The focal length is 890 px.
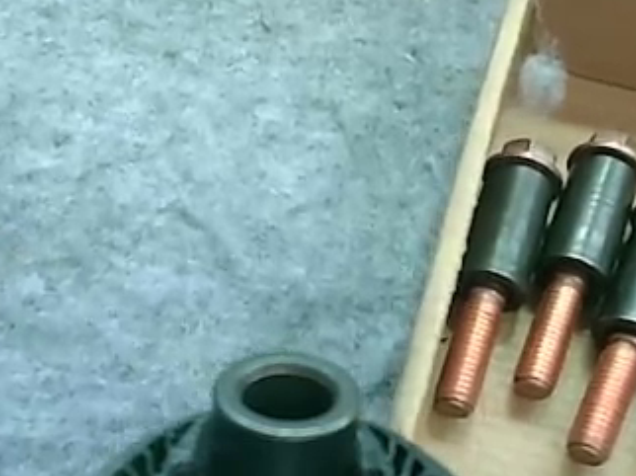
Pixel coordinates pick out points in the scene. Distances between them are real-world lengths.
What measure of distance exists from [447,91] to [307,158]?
49mm

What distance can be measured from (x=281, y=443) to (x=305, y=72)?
0.174m

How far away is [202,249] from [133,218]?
0.068ft

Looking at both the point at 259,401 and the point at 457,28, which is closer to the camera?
the point at 259,401

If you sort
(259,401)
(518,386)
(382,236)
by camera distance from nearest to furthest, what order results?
(259,401) < (518,386) < (382,236)

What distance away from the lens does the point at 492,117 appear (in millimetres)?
186

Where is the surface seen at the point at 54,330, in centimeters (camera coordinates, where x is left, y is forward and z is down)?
(6.2, 21.1, 2.2)

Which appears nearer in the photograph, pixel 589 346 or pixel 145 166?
pixel 589 346

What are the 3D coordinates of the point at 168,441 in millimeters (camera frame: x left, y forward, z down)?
(19, 114, 26)

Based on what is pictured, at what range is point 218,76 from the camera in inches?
10.27

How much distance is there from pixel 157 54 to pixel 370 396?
0.405 feet

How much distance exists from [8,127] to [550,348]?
0.506 ft

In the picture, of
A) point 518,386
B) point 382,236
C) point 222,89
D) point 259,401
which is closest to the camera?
point 259,401

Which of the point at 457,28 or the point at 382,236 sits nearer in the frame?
the point at 382,236

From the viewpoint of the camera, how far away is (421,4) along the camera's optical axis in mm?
282

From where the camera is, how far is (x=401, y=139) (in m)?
0.250

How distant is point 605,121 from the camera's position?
10.05 inches

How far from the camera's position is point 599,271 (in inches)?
8.17

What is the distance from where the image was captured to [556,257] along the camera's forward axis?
0.209m

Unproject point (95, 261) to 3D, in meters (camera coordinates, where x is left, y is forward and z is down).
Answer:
(0.055, 0.223, 0.006)

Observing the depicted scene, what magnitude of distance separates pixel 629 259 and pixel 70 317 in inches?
5.29

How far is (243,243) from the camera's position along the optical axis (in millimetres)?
228

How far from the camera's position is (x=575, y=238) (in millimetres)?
211
